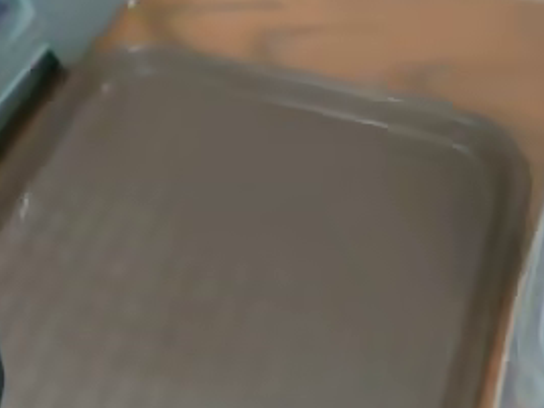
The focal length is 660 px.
how far is pixel <532, 126> from pixel <242, 110> in real life
[cm] Just the number.
18.4
How far away does pixel <283, 228> sit from the point where this was shot, in cm? Just the number.
38.5
How far is pixel <283, 228> located from pixel <423, 201>, in cm? Just the number.
8.3
